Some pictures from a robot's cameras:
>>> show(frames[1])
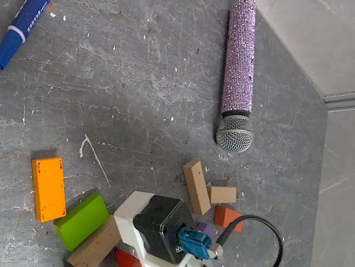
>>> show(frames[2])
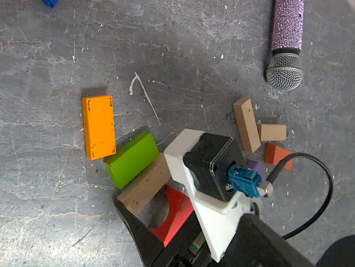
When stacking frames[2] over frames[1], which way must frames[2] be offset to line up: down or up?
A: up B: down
B: down
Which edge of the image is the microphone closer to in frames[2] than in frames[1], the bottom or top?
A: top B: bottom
A: top
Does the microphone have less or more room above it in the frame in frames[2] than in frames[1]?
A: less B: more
A: less
